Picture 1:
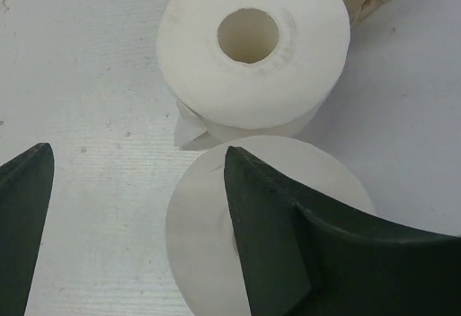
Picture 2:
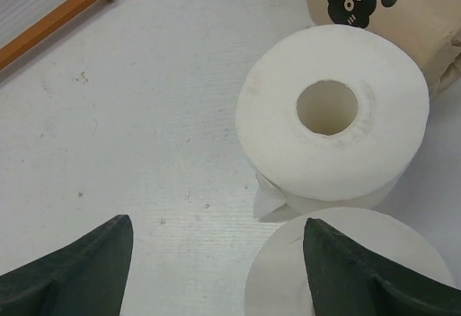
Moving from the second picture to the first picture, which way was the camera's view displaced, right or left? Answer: right
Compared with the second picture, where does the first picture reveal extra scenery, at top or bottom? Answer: bottom
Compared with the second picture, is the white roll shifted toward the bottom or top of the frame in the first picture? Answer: top
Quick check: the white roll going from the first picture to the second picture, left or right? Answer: right
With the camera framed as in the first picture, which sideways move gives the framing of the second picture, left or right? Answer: left
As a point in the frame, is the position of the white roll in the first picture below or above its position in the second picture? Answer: above
